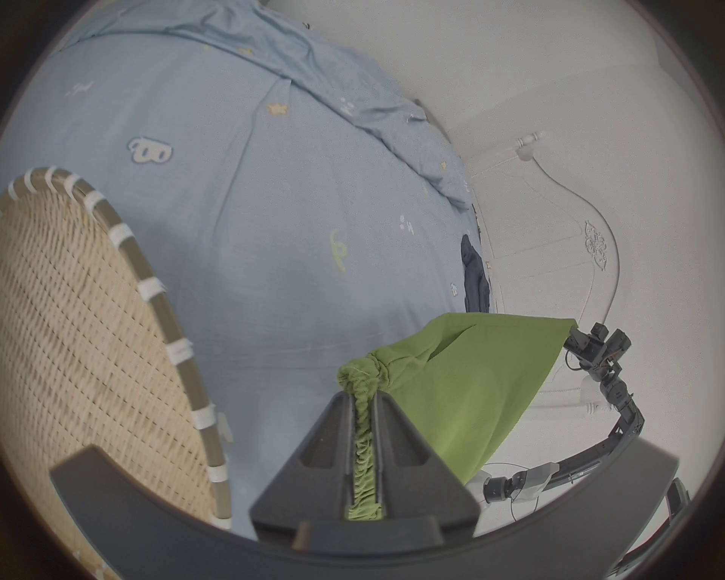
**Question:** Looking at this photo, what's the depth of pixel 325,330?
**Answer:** The distance between the lens and pixel 325,330 is 0.205 metres.

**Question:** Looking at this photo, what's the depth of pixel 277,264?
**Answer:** The distance between the lens and pixel 277,264 is 0.182 metres.

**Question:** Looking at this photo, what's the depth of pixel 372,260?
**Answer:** The distance between the lens and pixel 372,260 is 0.282 metres.

